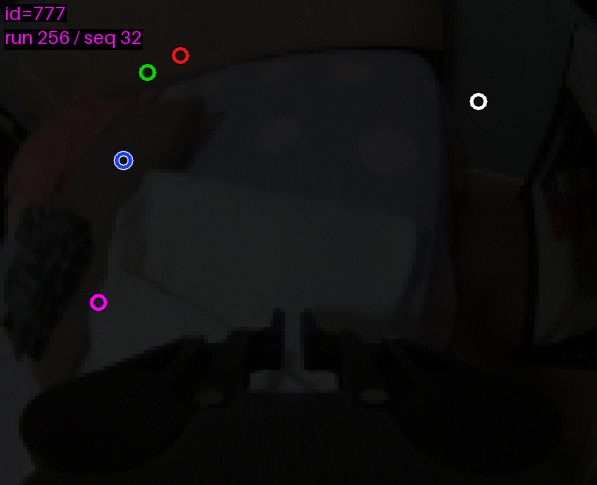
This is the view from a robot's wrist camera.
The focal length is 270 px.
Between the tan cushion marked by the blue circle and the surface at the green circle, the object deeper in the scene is the surface at the green circle.
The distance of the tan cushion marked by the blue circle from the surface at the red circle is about 0.384 metres.
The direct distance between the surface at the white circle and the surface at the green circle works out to 0.881 metres.
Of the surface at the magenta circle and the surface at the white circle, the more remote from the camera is the surface at the white circle.
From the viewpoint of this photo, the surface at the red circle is 0.535 metres away.
